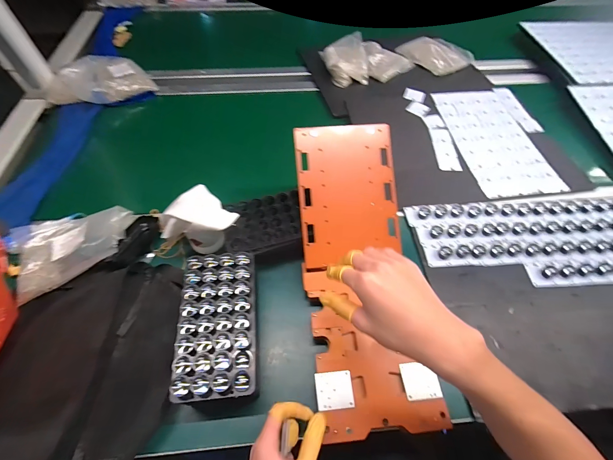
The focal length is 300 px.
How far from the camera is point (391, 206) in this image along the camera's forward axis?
496 millimetres

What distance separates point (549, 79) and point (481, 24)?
36.3 cm

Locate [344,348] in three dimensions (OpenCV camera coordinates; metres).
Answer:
(0.056, 0.171, 0.429)

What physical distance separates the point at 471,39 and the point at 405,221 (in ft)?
2.928

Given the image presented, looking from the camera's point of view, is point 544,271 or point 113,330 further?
point 544,271

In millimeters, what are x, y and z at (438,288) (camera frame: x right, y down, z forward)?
(228, 100, 512)

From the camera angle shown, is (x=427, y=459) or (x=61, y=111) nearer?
(x=61, y=111)

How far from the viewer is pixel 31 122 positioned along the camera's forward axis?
28.91 inches

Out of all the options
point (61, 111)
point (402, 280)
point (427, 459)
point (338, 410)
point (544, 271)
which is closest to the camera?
point (402, 280)

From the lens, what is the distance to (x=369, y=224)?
1.624 ft

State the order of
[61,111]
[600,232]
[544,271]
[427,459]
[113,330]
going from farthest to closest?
[427,459] > [61,111] > [600,232] > [544,271] > [113,330]

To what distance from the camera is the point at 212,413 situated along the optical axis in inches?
15.96

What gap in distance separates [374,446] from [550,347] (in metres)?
0.315

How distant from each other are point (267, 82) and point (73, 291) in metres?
0.702

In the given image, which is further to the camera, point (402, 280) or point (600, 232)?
point (600, 232)

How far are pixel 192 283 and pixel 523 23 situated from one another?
1.266m

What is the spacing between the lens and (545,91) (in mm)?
848

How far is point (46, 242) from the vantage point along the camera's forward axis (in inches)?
20.41

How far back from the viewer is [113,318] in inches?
17.17

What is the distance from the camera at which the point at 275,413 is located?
349 millimetres

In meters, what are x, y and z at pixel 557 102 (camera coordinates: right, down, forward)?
(0.691, -0.352, 0.818)

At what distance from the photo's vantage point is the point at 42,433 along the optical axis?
366mm

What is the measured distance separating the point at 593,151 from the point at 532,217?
334mm
